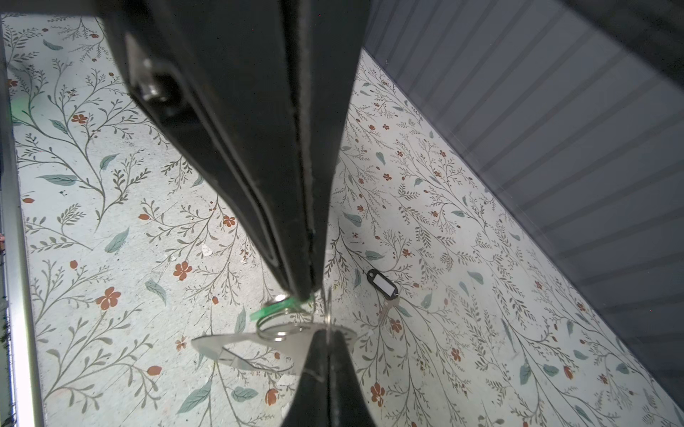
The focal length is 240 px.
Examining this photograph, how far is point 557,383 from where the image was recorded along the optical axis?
1.133 feet

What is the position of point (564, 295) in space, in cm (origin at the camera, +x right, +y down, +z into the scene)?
(43.6, 15.3, 44.4)

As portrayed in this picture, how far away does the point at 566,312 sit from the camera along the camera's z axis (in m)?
0.42

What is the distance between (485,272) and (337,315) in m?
0.28

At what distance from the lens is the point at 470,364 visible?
0.32 m

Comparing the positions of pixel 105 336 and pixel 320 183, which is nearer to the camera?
pixel 320 183

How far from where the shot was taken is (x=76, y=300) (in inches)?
8.83

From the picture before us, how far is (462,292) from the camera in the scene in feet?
1.23

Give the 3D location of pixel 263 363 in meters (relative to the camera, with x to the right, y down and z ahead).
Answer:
(-0.068, 0.150, 0.246)

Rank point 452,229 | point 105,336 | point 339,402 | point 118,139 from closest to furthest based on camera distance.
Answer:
1. point 339,402
2. point 105,336
3. point 118,139
4. point 452,229

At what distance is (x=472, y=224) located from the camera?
0.46 m

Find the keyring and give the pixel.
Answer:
(216,345)

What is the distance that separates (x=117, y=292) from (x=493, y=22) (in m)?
0.74

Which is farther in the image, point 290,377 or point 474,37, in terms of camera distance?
point 474,37

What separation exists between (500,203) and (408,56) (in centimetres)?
43.0

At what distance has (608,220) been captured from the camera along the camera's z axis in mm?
432

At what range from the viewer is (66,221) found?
25.3cm

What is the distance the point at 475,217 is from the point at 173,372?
20.43 inches
